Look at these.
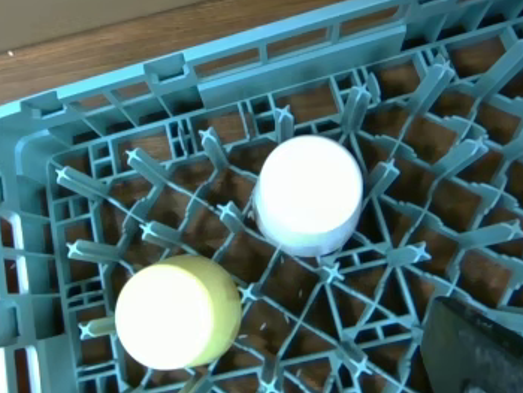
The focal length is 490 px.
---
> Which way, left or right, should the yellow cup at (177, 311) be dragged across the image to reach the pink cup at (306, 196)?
right
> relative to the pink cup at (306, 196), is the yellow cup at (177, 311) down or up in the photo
down
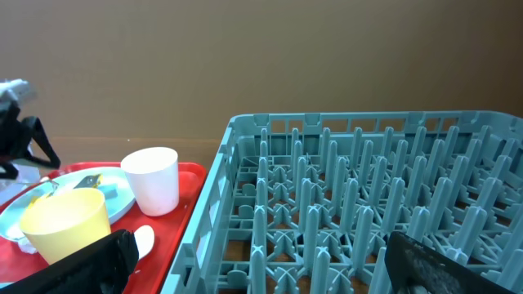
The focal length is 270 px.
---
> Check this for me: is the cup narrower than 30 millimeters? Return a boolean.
false
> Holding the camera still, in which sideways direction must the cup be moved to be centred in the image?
right
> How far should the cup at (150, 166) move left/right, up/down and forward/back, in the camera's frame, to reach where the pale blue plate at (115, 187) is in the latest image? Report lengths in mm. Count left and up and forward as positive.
[75, -39, 48]
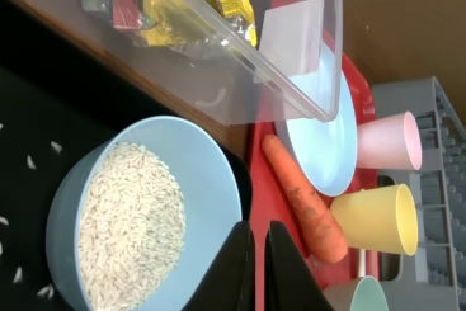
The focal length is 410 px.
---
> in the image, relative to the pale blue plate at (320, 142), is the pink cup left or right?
right
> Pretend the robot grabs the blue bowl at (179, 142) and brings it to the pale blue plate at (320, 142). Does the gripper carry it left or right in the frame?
right
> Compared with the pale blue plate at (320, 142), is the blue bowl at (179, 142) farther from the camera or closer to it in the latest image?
closer
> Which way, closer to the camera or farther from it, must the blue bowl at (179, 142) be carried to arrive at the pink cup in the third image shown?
farther
